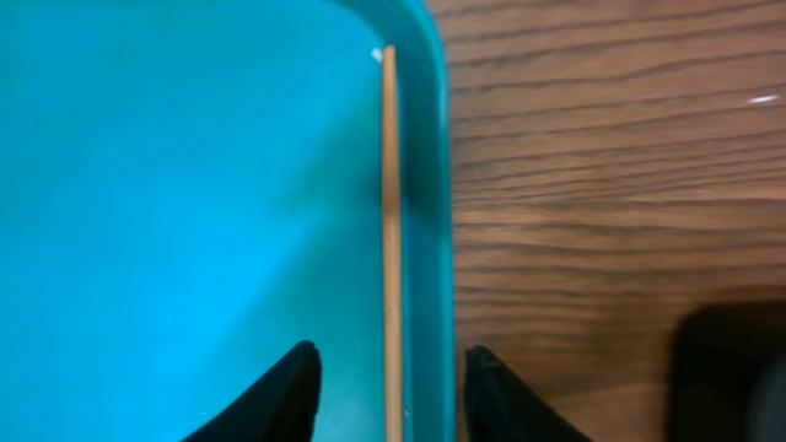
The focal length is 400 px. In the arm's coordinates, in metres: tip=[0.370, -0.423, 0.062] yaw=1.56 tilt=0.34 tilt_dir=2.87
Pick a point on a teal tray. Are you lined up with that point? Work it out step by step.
Teal tray: at (192, 231)
Going straight down, the gripper lands at: (377, 292)
Offset right in the picture ≈ -0.068 m
Offset up in the picture ≈ 0.022 m
Picture right, in the arm's axes = (cos(yaw), sin(yaw)) = (cos(1.56), sin(1.56)) = (0.011, 1.000)
Picture up, in the arm's axes = (-sin(yaw), cos(yaw)) = (-1.000, 0.011)
Move = offset right × picture right + offset up × picture up = -0.068 × (0.011, 1.000) + 0.022 × (-1.000, 0.011) = (-0.023, -0.068) m
Goal = tip + move = (0.370, -0.423) + (-0.023, -0.068) = (0.347, -0.491) m
Distance to move = √((-0.023)² + (-0.068)²) = 0.072 m
Lined up (within 0.02 m)? 0.072 ≥ 0.02, so no
